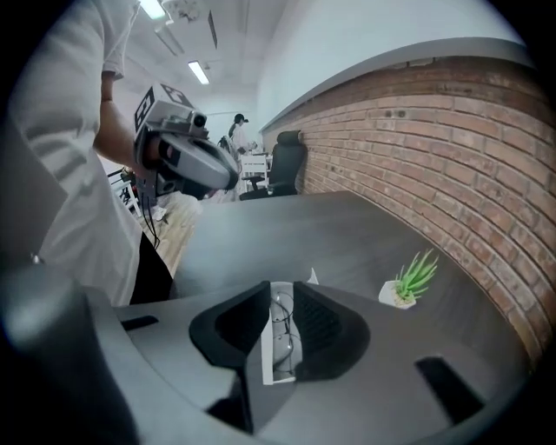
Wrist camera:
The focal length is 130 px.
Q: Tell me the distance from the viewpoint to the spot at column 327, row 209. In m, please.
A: 0.532 metres
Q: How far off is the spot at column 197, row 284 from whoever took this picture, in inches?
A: 9.2 inches
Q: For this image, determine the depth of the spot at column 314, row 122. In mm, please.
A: 1009 millimetres
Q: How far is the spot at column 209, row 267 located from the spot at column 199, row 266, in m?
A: 0.029 metres
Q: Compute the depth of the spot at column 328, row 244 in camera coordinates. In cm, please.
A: 34.5 centimetres
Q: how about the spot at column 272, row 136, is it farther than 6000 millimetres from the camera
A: no
